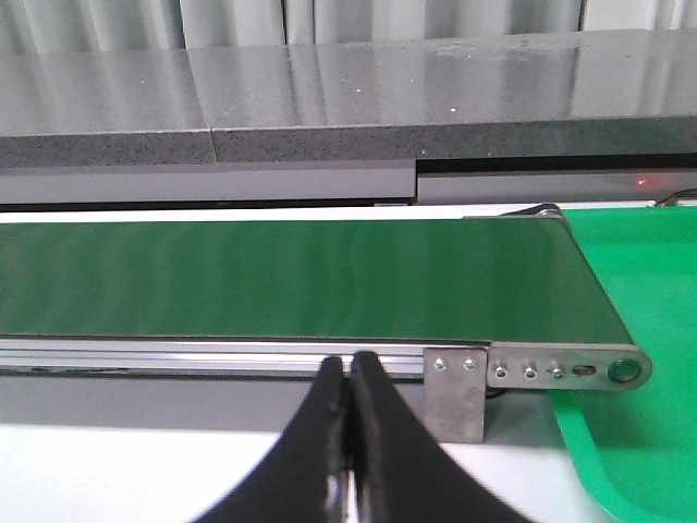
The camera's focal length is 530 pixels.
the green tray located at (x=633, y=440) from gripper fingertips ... 25.3 centimeters
